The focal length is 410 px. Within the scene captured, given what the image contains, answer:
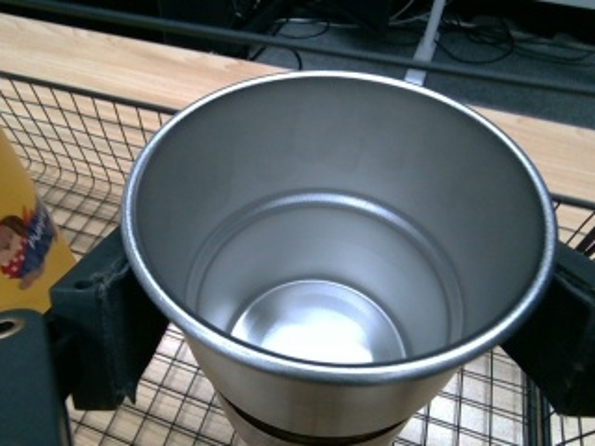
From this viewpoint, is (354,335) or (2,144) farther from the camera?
(2,144)

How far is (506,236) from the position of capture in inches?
3.08

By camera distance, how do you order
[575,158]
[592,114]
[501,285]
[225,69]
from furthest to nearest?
[592,114], [225,69], [575,158], [501,285]

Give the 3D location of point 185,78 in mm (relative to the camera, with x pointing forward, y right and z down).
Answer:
(341, -96, -123)

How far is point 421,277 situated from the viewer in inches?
4.16

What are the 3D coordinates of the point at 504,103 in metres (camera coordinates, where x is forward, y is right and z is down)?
(1.387, 0.708, -0.410)

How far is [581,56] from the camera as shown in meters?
1.578

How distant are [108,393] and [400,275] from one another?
0.077 m

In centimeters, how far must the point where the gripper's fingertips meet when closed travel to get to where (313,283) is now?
2.2

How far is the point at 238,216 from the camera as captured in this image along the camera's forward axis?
104 mm

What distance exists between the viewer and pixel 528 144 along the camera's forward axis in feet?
0.961

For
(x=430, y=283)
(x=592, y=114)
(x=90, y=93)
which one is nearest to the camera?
(x=430, y=283)

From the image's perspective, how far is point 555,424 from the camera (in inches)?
6.95

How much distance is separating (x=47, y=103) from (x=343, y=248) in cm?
31.1

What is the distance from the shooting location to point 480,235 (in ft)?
0.283

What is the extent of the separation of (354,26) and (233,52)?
60.2cm

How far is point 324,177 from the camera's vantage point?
0.351 feet

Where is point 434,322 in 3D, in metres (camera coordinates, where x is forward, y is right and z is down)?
(0.101, 0.034, 0.025)

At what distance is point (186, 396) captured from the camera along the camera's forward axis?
180mm

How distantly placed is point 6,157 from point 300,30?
175.6 centimetres

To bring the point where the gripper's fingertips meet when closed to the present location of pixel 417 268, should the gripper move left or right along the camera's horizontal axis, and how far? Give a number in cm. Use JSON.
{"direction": "right", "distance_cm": 2.5}

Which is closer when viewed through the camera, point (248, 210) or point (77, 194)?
point (248, 210)

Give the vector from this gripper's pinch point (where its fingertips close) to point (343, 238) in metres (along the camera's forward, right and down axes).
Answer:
(0.006, 0.007, -0.002)

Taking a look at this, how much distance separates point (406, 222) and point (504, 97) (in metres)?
1.538

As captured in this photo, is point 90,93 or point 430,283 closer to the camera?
point 430,283

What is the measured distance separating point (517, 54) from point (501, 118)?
5.138 feet

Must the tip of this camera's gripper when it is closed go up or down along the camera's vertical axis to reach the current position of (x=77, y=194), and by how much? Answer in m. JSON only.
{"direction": "up", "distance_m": 0.025}
